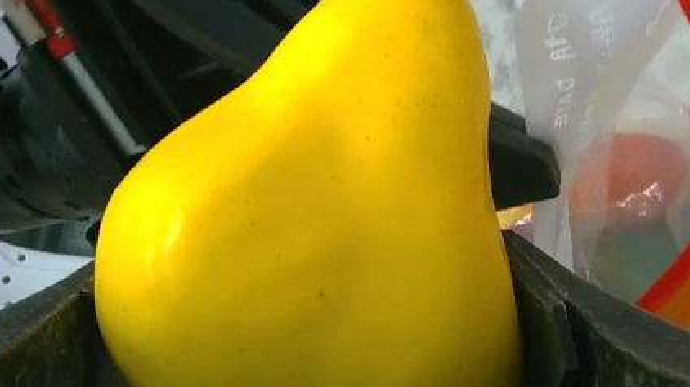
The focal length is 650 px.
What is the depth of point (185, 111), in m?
0.157
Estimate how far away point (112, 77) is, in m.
0.149
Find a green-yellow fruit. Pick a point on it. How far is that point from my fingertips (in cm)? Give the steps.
Where the fingertips would meet: at (325, 237), depth ≈ 14.9 cm
Green-yellow fruit: at (306, 301), depth ≈ 9.0 cm
Forward = object depth - fingertip depth = 9.0 - 14.9 = -5.9 cm
Right of the fingertips ≈ 0.0 cm
Down from the fingertips ≈ 0.2 cm
Distance = √(forward² + right² + down²) = √((-5.9)² + 0.0² + 0.2²) = 5.9 cm
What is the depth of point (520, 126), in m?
0.164
